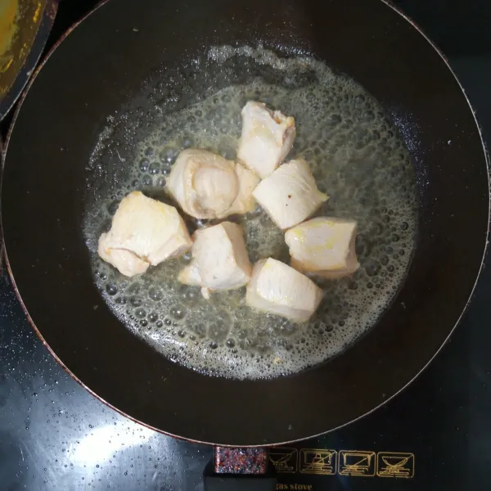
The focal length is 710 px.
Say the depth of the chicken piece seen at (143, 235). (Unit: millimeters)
395 millimeters
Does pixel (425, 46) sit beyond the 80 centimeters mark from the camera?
no
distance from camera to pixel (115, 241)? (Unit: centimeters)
39.8 centimeters
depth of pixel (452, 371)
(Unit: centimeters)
41.7 centimeters
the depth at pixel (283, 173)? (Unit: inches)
15.7 inches
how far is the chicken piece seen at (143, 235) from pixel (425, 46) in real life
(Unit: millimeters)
182 millimeters
